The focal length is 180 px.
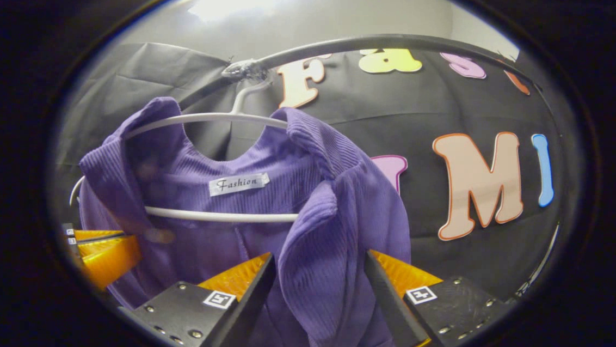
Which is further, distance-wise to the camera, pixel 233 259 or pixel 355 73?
pixel 355 73

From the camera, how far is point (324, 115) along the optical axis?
52.2 centimetres

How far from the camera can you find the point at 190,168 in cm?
14.5

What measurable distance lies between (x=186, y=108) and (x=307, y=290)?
0.29m

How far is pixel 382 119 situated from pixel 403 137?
8.2cm

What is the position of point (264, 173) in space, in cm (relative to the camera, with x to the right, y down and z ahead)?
(-4.0, 0.0, 15.7)

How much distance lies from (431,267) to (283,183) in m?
0.47

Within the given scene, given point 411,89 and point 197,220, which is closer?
point 197,220

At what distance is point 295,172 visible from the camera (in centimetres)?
15.5

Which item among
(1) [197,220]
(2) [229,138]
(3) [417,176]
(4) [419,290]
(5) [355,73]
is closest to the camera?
(4) [419,290]

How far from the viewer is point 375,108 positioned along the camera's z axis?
0.45 meters

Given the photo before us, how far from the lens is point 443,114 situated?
0.35m

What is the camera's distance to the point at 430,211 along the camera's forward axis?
1.128 feet

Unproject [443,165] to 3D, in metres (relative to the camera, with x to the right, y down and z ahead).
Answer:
(0.335, -0.027, 0.338)

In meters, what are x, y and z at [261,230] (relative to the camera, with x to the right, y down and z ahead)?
(-0.041, 0.056, 0.141)

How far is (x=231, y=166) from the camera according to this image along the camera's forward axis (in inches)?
7.06

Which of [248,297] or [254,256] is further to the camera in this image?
[254,256]

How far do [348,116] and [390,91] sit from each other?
167mm

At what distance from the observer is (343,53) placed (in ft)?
1.88

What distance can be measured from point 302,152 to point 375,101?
1.393ft

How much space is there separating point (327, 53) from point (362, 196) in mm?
164

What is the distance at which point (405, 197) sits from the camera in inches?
14.91

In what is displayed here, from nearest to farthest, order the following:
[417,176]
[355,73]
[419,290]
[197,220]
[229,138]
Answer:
1. [419,290]
2. [197,220]
3. [417,176]
4. [355,73]
5. [229,138]
